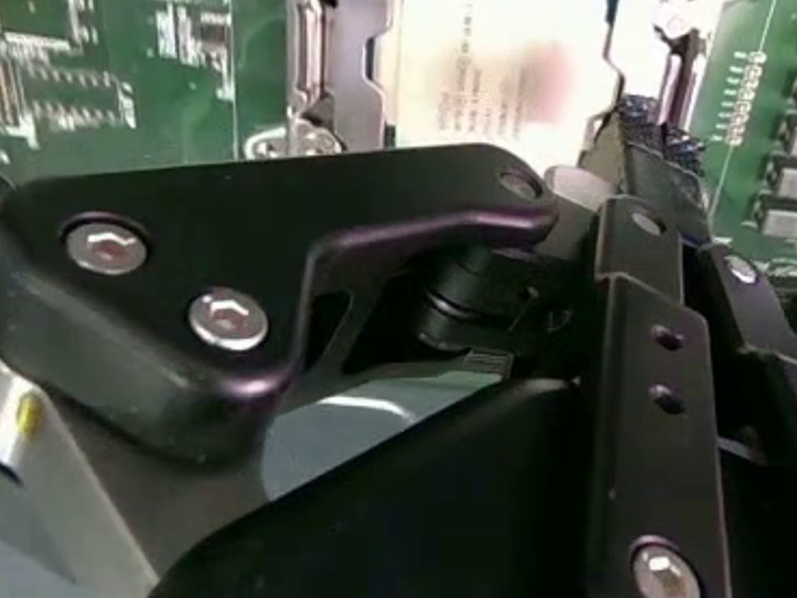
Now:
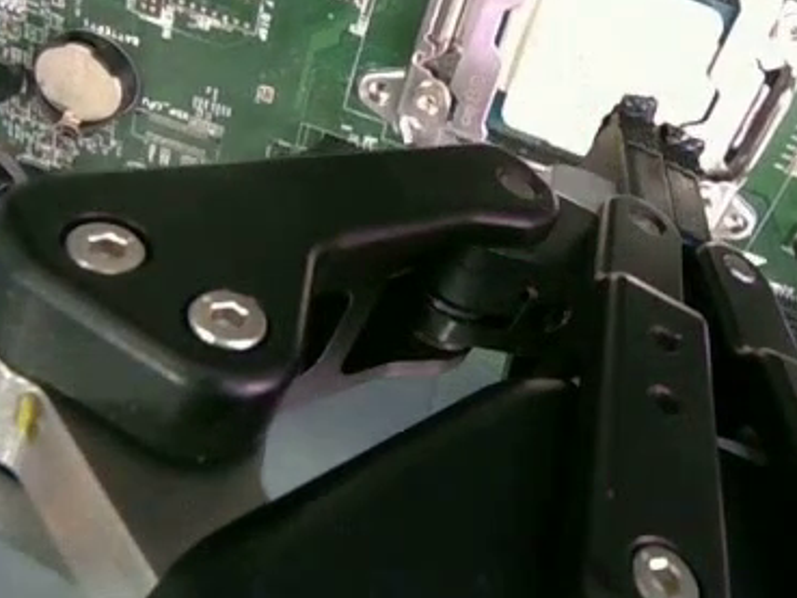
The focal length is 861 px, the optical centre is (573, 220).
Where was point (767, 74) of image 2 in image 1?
[673, 43]
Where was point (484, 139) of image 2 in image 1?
hidden
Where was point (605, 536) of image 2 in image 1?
on the gripper
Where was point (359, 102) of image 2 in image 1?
hidden
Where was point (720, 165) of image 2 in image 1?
hidden
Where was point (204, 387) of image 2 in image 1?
on the gripper
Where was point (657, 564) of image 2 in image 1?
on the gripper
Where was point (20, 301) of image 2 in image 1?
on the gripper
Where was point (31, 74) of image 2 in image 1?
out of view
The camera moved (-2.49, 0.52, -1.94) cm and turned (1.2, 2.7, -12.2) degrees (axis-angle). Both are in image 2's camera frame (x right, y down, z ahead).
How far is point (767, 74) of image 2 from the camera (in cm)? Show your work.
Same point in image 1: (673, 43)
Lens distortion: small
With the camera's turn undone = (673, 43) rotated by (-1.2, -2.7, 12.2) degrees = (665, 83)
Disparity in x = 665 − 767 = -102 px
Pixels from centre = 665 − 573 = 92 px
Depth = (focal length × move right − pixels from centre × move ahead) ÷ disparity = (861 × (-2.49) − 92 × (-1.94)) ÷ (-102) = (-2143.89 − (-178.48)) ÷ (-102) = -1965.41 ÷ (-102) = 19.3 cm
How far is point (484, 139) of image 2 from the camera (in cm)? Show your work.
Same point in image 1: hidden, so can't triangulate
Depth ≈ 20.2 cm
